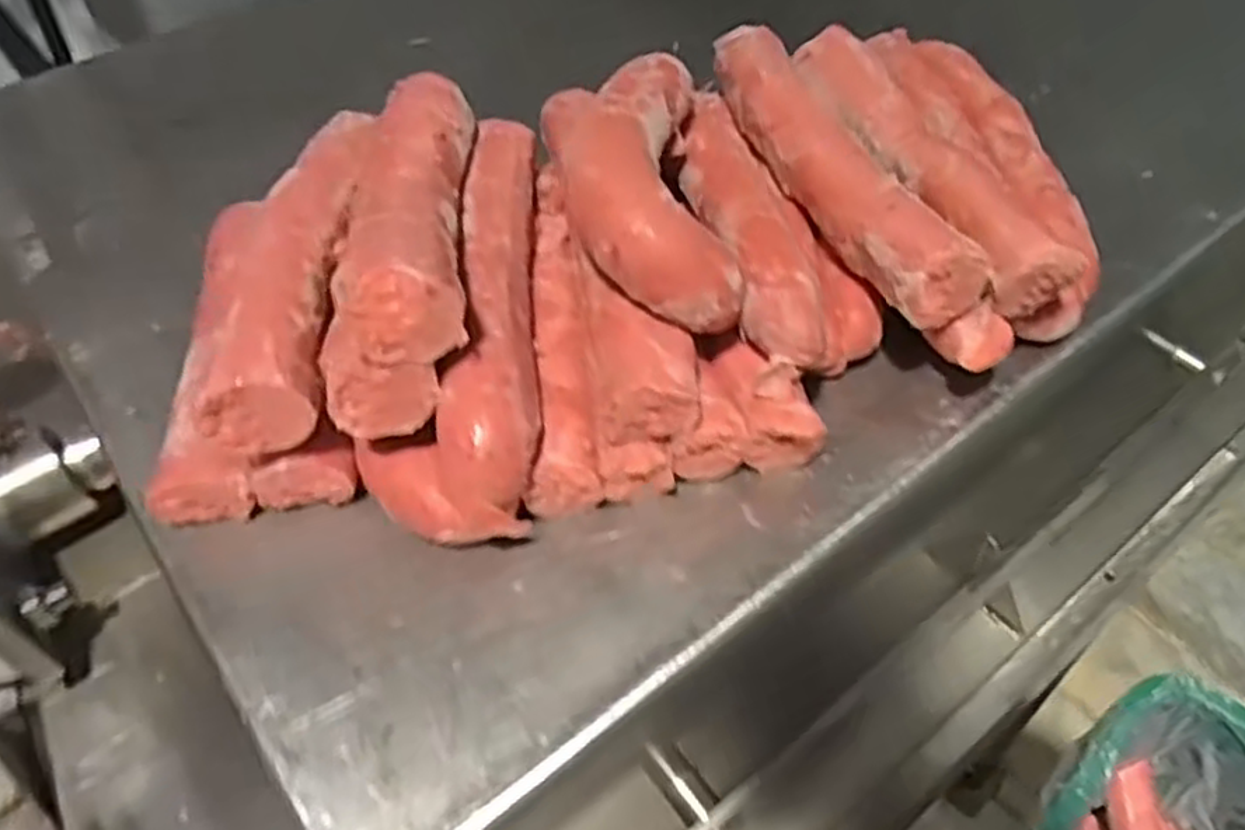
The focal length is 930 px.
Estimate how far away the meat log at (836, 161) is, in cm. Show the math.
Edges: (714, 43), (971, 310)
Actual size ≈ 17.6 cm
Size in the image = √((971 - 714)² + (310 - 43)²) = 371 px
Depth = focal length · actual size / size in the image = 930 · 17.6 / 371 = 44.1 cm
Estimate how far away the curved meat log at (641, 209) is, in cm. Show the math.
Edges: (637, 57), (706, 333)
Actual size ≈ 11.7 cm
Size in the image = √((706 - 637)² + (333 - 57)²) = 284 px
Depth = focal length · actual size / size in the image = 930 · 11.7 / 284 = 38.3 cm
